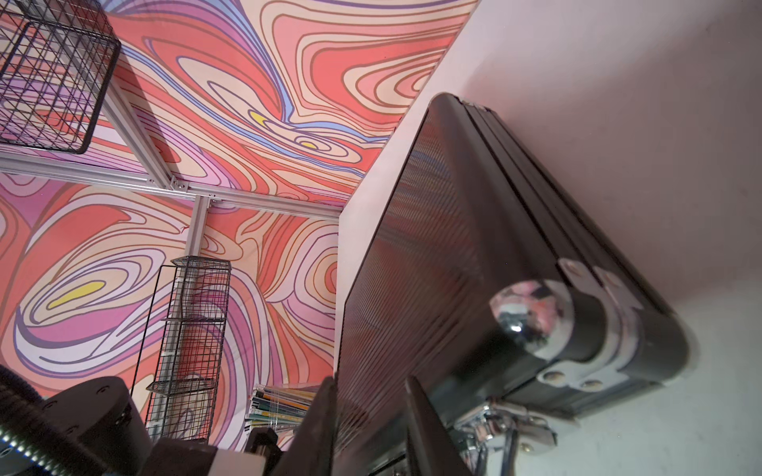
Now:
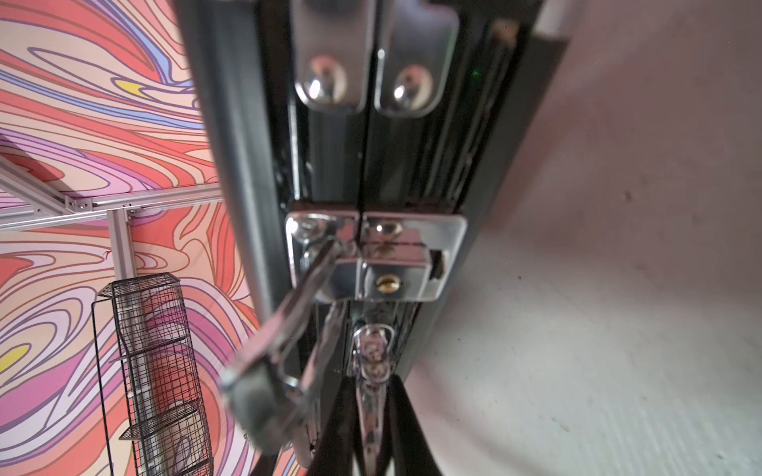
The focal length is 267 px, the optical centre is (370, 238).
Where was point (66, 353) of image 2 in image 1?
[128, 299]
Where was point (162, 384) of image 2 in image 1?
[188, 355]
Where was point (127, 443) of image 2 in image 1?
[146, 394]
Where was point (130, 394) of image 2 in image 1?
[163, 353]
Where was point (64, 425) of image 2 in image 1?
[105, 359]
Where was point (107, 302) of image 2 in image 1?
[172, 269]
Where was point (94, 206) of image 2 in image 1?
[189, 189]
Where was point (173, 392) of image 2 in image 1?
[195, 365]
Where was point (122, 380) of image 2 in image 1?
[161, 337]
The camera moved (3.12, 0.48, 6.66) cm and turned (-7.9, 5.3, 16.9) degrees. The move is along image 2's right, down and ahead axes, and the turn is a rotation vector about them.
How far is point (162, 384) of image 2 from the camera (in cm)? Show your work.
Same point in image 1: (188, 355)
Lens distortion: small, but non-square pixels can throw off triangulation
Estimated depth: about 53.9 cm
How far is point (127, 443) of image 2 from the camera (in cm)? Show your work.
Same point in image 1: (146, 394)
Lens distortion: small, but non-square pixels can throw off triangulation
Estimated depth: about 50.5 cm
